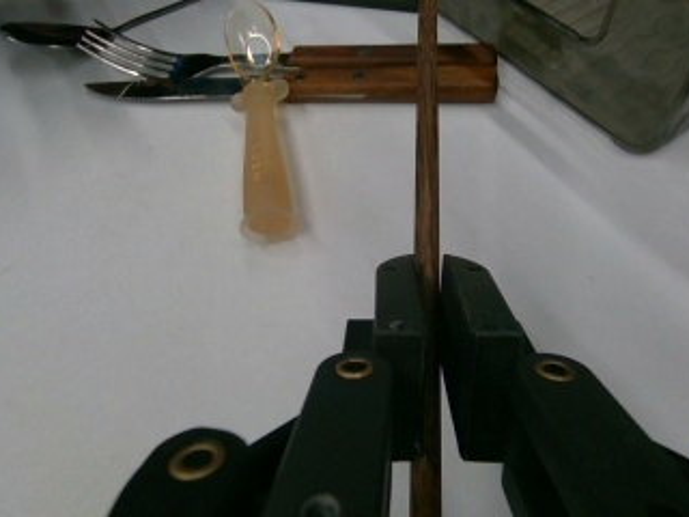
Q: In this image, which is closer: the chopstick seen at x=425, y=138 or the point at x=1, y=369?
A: chopstick seen at x=425, y=138
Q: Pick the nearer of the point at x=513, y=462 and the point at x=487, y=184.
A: point at x=513, y=462
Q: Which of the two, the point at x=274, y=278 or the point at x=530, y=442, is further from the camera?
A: point at x=274, y=278
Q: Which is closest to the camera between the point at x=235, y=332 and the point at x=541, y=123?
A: point at x=235, y=332
